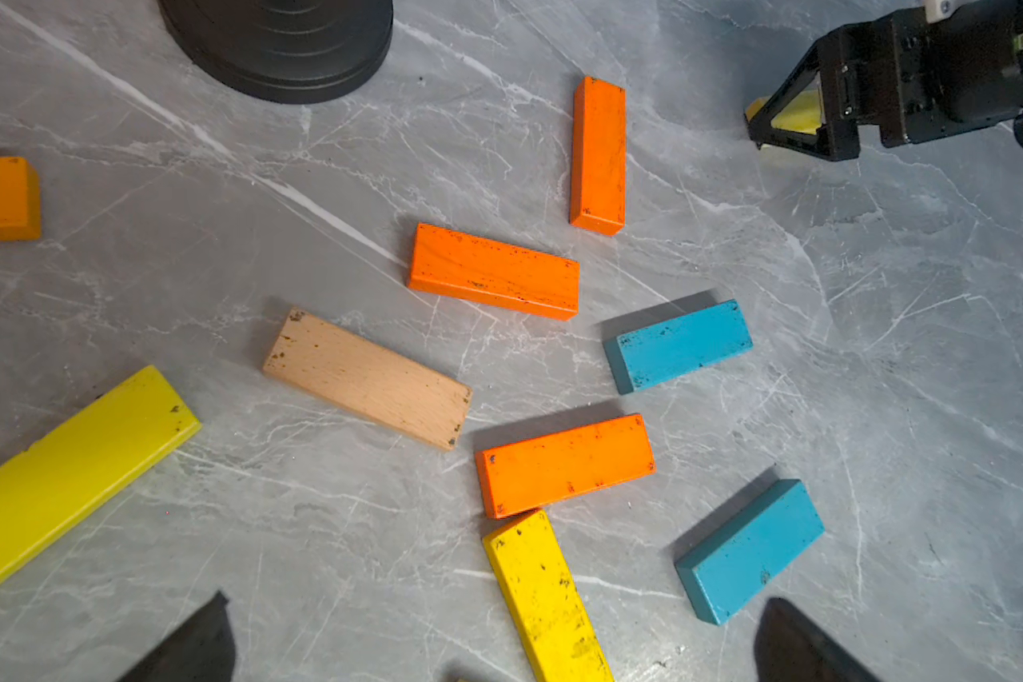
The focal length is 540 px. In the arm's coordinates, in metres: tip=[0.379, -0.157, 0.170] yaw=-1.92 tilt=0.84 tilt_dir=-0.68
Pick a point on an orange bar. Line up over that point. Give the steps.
Orange bar: at (599, 169)
Where the gripper would land: (382, 559)
Offset right in the picture ≈ 0.110 m
Offset up in the picture ≈ 0.194 m
Picture right, in the arm's axes = (cos(yaw), sin(yaw)) = (cos(-1.92), sin(-1.92)) = (-0.342, -0.940)
Picture up, in the arm's axes = (-sin(yaw), cos(yaw)) = (0.940, -0.342)
Move = offset right × picture right + offset up × picture up = 0.110 × (-0.342, -0.940) + 0.194 × (0.940, -0.342) = (0.145, -0.170) m
Target = tip + move = (0.379, -0.157) + (0.145, -0.170) = (0.524, -0.327) m
Length of the move = √(0.145² + (-0.170)²) = 0.223 m
Lined up before moving (within 0.02 m)? 0.223 ≥ 0.02, so no
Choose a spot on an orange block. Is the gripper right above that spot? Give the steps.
Orange block: at (476, 269)
Where the gripper would land: (382, 559)
Offset right in the picture ≈ 0.037 m
Offset up in the picture ≈ 0.126 m
Picture right, in the arm's axes = (cos(yaw), sin(yaw)) = (cos(-1.92), sin(-1.92)) = (-0.342, -0.940)
Picture up, in the arm's axes = (-sin(yaw), cos(yaw)) = (0.940, -0.342)
Move = offset right × picture right + offset up × picture up = 0.037 × (-0.342, -0.940) + 0.126 × (0.940, -0.342) = (0.106, -0.078) m
Target = tip + move = (0.379, -0.157) + (0.106, -0.078) = (0.485, -0.235) m
Length of the move = √(0.106² + (-0.078)²) = 0.132 m
Lined up (within 0.02 m)? 0.132 ≥ 0.02, so no
